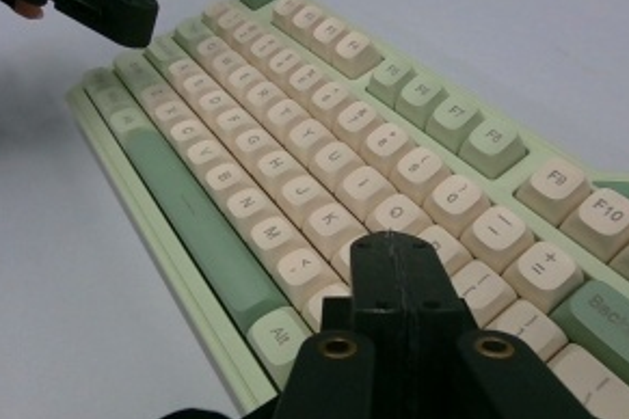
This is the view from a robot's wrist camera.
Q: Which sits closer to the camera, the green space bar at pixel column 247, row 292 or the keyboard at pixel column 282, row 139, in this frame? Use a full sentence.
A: For the green space bar at pixel column 247, row 292 versus the keyboard at pixel column 282, row 139, closer to the camera is the green space bar.
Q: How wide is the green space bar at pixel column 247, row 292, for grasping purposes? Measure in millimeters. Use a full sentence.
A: The real-world width of the green space bar at pixel column 247, row 292 is close to 17 millimeters.
